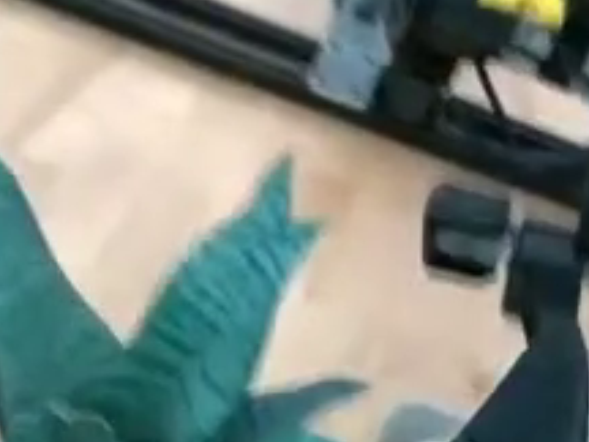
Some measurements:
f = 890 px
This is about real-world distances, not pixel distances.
Report the point-to-point distance between the point at column 347, row 77 and the point at column 156, row 334. distance from the point at column 347, row 77 to the point at column 156, row 334 is roughly 44 cm
Give me the depth of the point at column 344, row 293. The point at column 344, row 293 appears at a camera distance of 62 cm.
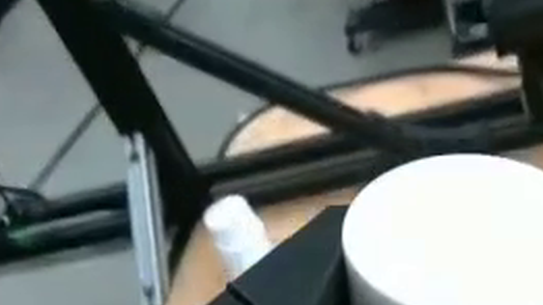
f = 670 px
Report the point-to-point distance between the point at column 324, row 25 and the point at column 475, row 183. distance from the point at column 324, row 25 to the point at column 475, row 183 is roughly 283 cm
Give me the depth of the point at column 90, row 15. The point at column 90, row 15 appears at a camera distance of 56 cm.
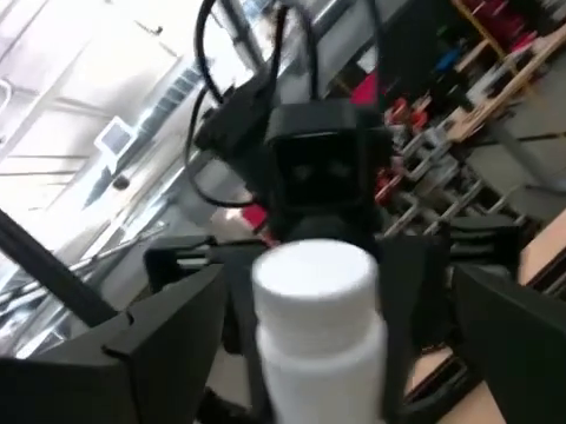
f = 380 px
Report the point-to-point distance between the point at column 40, row 315 and the point at column 107, row 212. distance from the point at column 40, row 315 to the point at column 107, row 212 is roughly 146 cm
Give me the depth of the point at column 107, row 212. The point at column 107, row 212 appears at a camera distance of 451 cm.
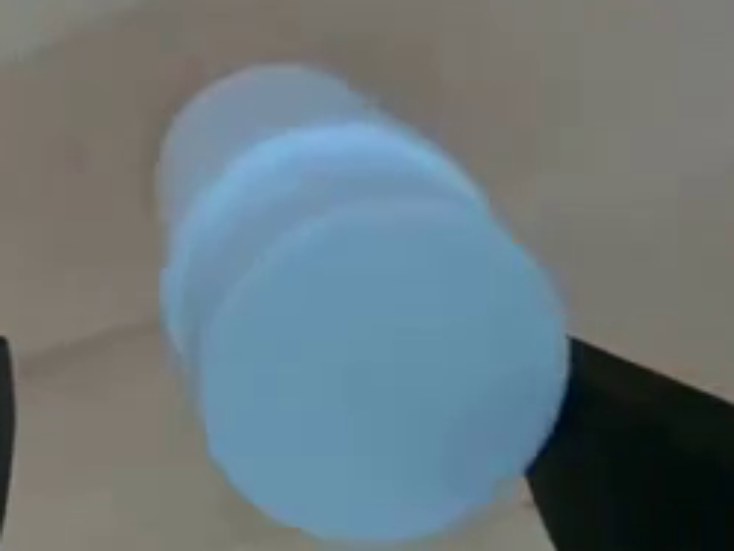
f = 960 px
Report the point-to-point distance between the point at column 476, row 33 and the point at column 700, row 331. distance from the point at column 476, row 33 to the point at column 700, row 331 is roughly 7 cm
Give me the depth of the point at column 54, row 60. The point at column 54, row 60 appears at a camera distance of 14 cm.
